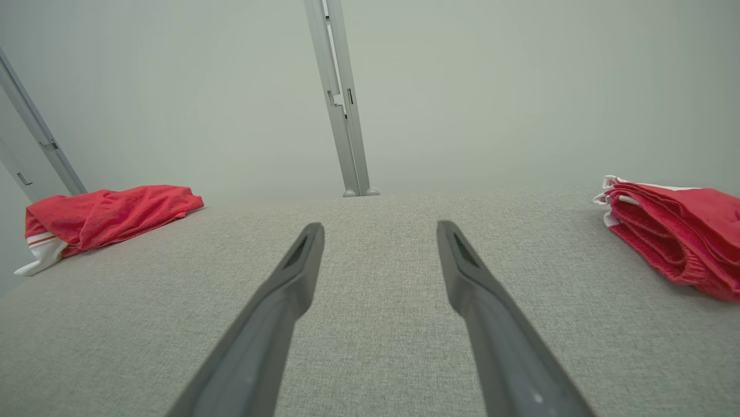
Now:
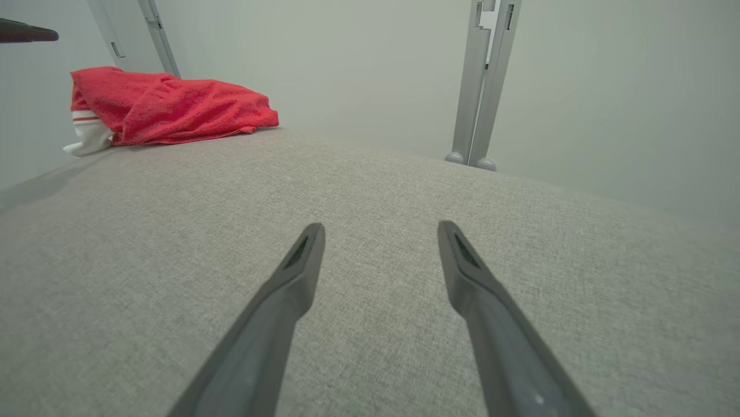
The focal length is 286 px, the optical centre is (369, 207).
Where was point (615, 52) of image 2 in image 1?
[417, 105]
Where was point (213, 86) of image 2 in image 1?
[146, 190]
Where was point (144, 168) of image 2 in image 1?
[111, 261]
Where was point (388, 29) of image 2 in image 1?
[271, 116]
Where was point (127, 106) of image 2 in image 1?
[81, 222]
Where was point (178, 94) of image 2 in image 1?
[120, 202]
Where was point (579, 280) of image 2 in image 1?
[389, 233]
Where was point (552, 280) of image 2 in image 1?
[376, 237]
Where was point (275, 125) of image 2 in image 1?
[201, 206]
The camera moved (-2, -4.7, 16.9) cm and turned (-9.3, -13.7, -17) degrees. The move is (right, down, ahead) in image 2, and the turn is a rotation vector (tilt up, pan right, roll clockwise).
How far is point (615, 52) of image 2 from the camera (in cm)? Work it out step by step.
Match in image 1: (417, 105)
Lens distortion: too large to triangulate
Depth by eye ≈ 39.7 cm
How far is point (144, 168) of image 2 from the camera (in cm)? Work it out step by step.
Match in image 1: (111, 261)
Lens distortion: too large to triangulate
Depth by eye ≈ 30.2 cm
